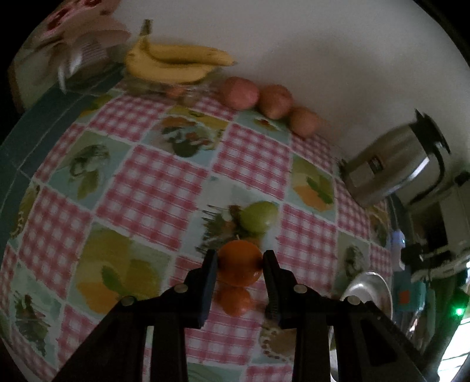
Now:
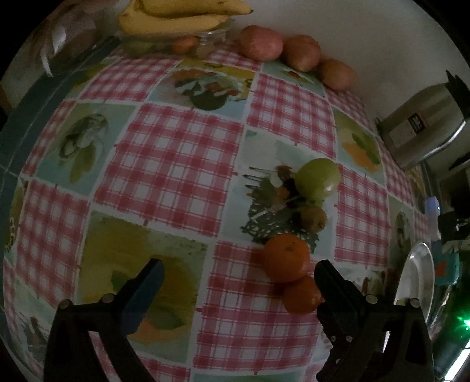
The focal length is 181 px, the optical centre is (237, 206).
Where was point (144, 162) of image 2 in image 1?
[134, 192]
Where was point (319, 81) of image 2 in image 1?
[288, 128]
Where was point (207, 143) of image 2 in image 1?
[179, 184]
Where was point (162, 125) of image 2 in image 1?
[149, 165]
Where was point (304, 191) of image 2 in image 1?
[245, 226]
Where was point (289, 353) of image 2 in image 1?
[229, 350]
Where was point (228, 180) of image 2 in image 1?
[191, 213]
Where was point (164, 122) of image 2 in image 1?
[151, 164]
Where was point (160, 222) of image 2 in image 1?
[140, 237]
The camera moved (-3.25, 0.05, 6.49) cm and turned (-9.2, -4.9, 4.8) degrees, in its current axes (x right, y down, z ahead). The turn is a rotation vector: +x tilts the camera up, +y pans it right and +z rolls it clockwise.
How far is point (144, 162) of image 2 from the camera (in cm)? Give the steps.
In image 1: (134, 192)
Lens distortion: too large to triangulate
Depth ~ 14.9 cm
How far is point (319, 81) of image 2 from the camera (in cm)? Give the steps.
In image 1: (288, 128)
Lens distortion: too large to triangulate
Depth ~ 26.0 cm
